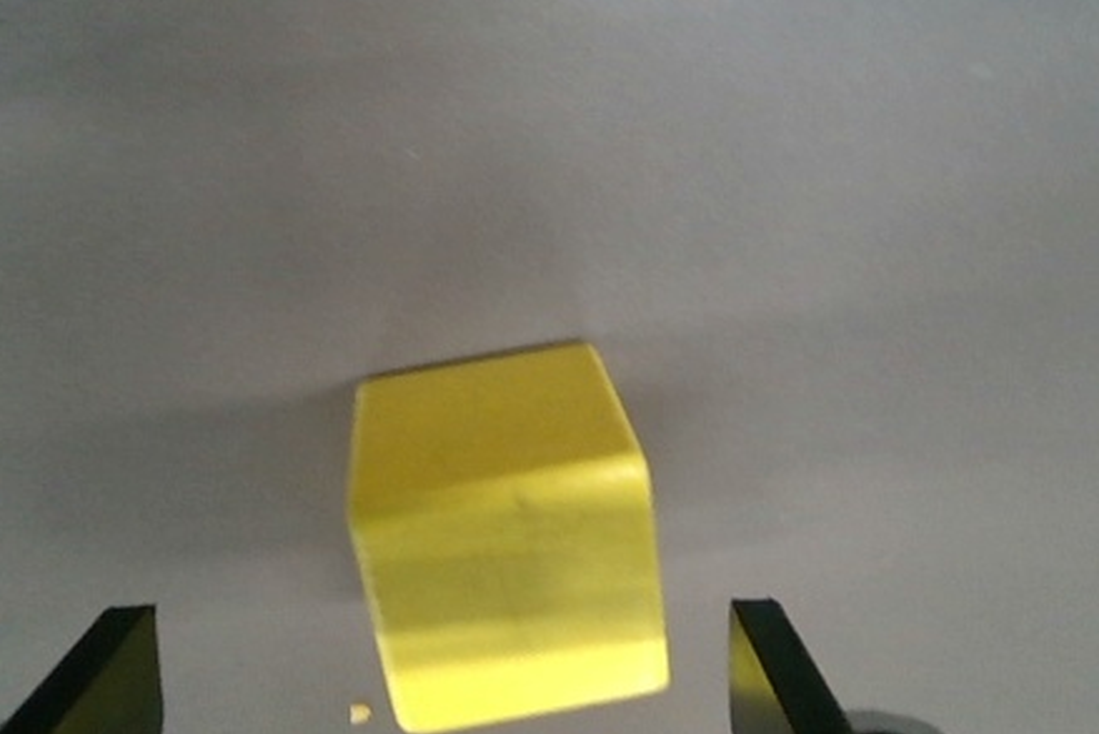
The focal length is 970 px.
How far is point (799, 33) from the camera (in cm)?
18.4
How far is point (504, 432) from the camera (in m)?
0.172
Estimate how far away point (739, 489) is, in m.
0.217
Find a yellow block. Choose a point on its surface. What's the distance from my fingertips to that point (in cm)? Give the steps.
Where the fingertips would meet: pixel (445, 619), depth ≈ 16.4 cm
Yellow block: pixel (499, 499), depth ≈ 15.6 cm
Ahead = object depth − fingertip depth = 15.6 − 16.4 = -0.8 cm
Right of the fingertips ≈ 0.9 cm
Down from the fingertips ≈ -2.2 cm
Distance = √(ahead² + right² + down²) = √((-0.8)² + 0.9² + (-2.2)²) = 2.5 cm
